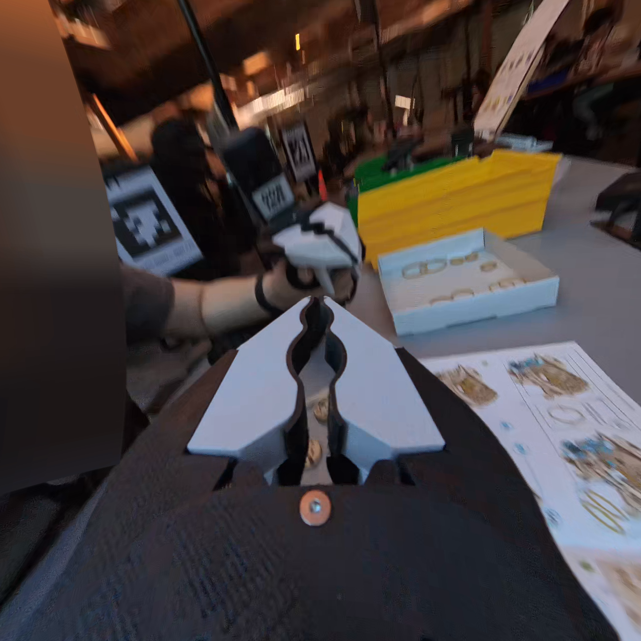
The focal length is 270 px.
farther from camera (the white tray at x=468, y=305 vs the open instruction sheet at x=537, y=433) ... white tray
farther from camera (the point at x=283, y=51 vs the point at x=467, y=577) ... point at x=283, y=51
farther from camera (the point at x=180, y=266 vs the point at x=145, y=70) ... point at x=145, y=70
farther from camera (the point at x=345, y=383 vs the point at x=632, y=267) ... point at x=632, y=267
